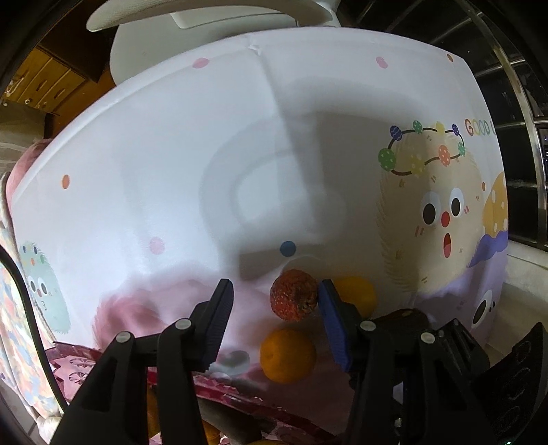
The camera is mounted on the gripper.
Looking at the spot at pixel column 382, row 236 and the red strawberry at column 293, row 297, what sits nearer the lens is the red strawberry at column 293, row 297.
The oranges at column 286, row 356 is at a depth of 118 mm.
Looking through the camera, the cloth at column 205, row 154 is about 123 mm away.
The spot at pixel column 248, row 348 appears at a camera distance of 149 mm.
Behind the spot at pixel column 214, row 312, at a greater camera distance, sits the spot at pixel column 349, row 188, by 47 mm.
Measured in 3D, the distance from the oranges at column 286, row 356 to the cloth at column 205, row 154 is 139 mm.
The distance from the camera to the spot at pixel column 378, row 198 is 139 mm.
